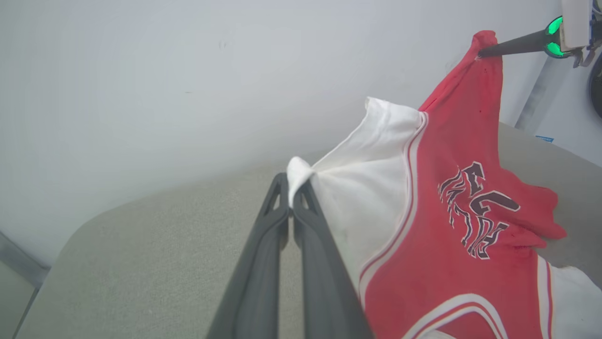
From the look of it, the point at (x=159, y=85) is 51.3 cm from the camera.
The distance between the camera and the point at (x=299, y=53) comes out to 57.4 cm.
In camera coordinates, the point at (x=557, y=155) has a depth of 49.9 cm.
